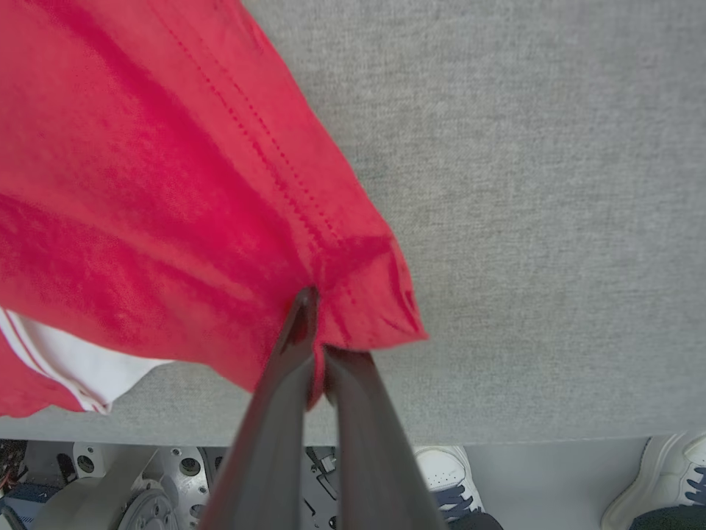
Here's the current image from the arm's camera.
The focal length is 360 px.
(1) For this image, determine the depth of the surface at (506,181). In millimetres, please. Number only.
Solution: 140
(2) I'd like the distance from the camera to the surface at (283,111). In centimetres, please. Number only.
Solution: 12.0
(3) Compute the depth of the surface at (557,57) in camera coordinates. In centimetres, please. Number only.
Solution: 12.9
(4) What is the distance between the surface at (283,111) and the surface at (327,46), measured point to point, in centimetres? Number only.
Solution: 2.7
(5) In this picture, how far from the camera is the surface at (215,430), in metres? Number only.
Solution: 0.186
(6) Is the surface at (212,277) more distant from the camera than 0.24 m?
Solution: No.
